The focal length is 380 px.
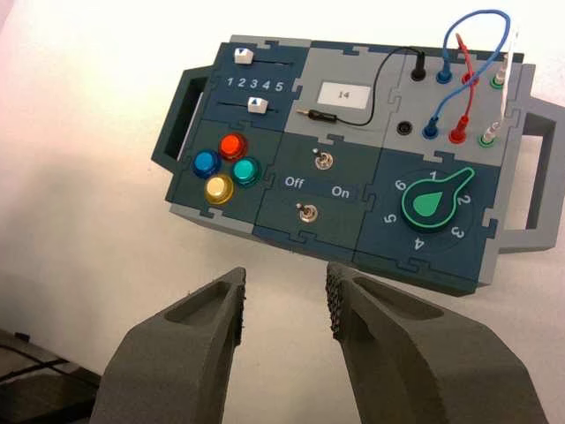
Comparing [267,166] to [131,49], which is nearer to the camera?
[267,166]

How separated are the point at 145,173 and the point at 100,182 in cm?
8.0

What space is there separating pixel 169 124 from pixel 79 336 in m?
0.316

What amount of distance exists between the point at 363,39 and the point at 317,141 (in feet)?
0.637

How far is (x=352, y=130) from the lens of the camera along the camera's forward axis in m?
0.369

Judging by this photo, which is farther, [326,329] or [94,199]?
[94,199]

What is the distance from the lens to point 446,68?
35.1cm

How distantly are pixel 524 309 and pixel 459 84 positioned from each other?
22.0 centimetres

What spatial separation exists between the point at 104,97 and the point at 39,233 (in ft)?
0.778

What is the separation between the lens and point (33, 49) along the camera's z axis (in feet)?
2.195

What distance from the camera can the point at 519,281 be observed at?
0.369 m

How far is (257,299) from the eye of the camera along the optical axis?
439mm

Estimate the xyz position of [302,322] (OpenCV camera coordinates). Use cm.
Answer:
(2.2, 12.4, 41.9)

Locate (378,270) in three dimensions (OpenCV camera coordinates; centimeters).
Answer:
(8.6, 5.3, 34.3)

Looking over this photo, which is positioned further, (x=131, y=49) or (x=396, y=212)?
(x=131, y=49)

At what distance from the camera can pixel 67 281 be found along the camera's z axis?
52.5cm

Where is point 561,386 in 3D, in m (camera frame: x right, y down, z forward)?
(0.248, 0.155, 0.342)

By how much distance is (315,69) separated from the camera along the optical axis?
396 millimetres

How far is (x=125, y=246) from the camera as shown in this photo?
50.9 cm

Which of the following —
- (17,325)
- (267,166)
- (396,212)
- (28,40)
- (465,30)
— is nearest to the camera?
(396,212)

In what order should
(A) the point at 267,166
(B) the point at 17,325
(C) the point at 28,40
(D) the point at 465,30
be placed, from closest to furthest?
(A) the point at 267,166 < (D) the point at 465,30 < (B) the point at 17,325 < (C) the point at 28,40

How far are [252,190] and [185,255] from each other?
157 mm

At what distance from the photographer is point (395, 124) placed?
1.177 feet
